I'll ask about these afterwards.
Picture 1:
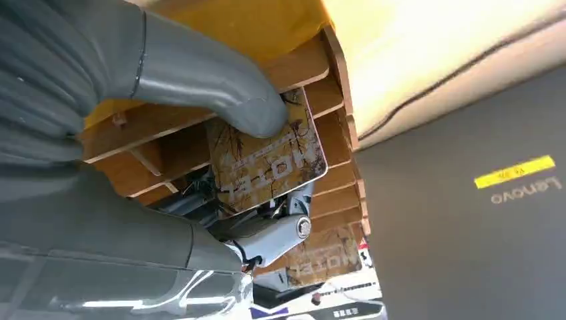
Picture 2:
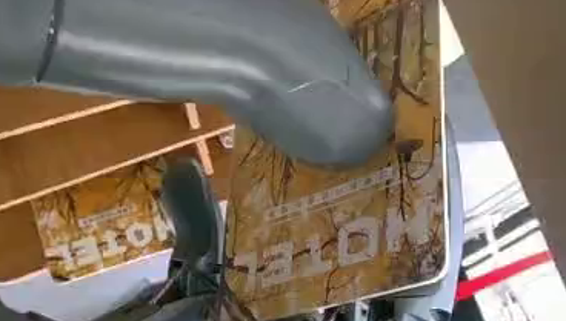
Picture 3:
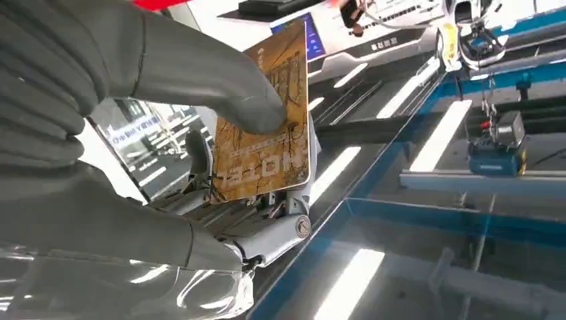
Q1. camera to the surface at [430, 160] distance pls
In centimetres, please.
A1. Close to 255.1 centimeters.

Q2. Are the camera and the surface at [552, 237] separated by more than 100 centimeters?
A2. Yep.

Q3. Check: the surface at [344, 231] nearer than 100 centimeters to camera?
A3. Nope.

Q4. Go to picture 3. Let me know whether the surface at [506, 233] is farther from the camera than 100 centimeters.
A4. Yep.

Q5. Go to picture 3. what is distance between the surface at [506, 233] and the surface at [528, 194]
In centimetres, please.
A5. It's about 35.6 centimeters.

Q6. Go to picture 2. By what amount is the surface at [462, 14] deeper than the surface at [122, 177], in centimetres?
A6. My estimate is 12.6 centimeters.

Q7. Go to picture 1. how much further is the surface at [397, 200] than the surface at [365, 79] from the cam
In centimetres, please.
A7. Something like 11.6 centimeters.

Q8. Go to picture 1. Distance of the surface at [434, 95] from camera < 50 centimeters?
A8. Yep.

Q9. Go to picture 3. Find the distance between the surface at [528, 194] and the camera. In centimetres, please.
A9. Roughly 187.4 centimeters.

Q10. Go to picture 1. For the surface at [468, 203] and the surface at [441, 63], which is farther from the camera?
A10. The surface at [468, 203] is further.

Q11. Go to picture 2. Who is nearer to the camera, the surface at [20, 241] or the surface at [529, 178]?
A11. Pretty sure it's the surface at [20, 241].

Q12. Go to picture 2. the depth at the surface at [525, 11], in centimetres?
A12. 37.5 centimeters or so.

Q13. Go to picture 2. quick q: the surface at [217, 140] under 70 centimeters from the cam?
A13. Yep.

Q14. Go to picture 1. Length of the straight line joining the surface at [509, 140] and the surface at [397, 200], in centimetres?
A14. That's roughly 14.7 centimeters.

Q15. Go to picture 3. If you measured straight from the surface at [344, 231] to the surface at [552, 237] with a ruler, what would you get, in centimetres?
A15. That's roughly 130.8 centimeters.

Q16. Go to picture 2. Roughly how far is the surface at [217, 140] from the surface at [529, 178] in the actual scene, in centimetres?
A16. Around 17.0 centimeters.

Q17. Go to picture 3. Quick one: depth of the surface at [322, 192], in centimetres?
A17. Maybe 302.6 centimeters.

